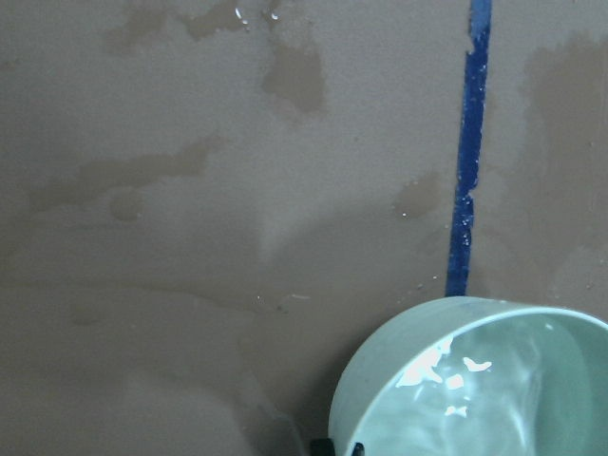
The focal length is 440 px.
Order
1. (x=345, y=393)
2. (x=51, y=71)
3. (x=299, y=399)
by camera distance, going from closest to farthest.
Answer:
(x=51, y=71), (x=345, y=393), (x=299, y=399)

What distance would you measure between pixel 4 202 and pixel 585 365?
0.693 ft

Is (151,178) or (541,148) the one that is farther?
(541,148)

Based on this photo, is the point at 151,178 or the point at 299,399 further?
the point at 299,399

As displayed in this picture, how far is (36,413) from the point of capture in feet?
0.488

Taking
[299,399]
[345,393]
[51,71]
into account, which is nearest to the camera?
[51,71]

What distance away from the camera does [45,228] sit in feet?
0.460

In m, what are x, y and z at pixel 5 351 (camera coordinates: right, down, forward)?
(-0.097, 0.039, 0.143)

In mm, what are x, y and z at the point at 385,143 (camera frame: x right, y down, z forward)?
(31, -33, 169)

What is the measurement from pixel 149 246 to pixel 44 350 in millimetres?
48

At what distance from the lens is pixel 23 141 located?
0.440 feet

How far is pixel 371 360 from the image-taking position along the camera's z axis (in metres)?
0.155

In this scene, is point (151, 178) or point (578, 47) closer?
point (151, 178)

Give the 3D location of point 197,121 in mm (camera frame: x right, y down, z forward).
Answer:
(-36, -37, 148)

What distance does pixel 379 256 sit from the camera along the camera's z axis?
175 millimetres

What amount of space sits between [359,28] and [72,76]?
0.319ft

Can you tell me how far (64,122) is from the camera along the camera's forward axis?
0.137 metres

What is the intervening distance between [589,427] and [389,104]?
0.490ft

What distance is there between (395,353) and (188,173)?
3.64 inches

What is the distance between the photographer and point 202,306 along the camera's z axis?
15.9cm

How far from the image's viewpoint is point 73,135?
13.8cm

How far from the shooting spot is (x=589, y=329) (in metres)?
0.160

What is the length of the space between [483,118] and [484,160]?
1.7cm
